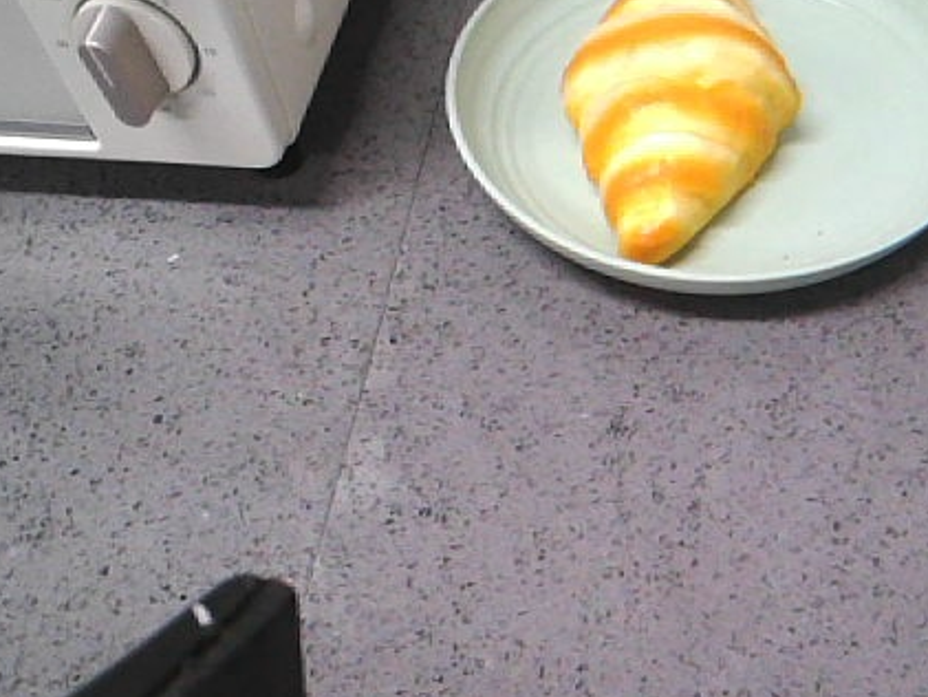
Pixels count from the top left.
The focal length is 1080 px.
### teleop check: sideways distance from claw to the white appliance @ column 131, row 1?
Left by 5.7 in.

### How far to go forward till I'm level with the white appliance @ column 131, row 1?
About 9.1 in.

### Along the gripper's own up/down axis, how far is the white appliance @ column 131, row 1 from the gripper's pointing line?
Up by 2.1 in.

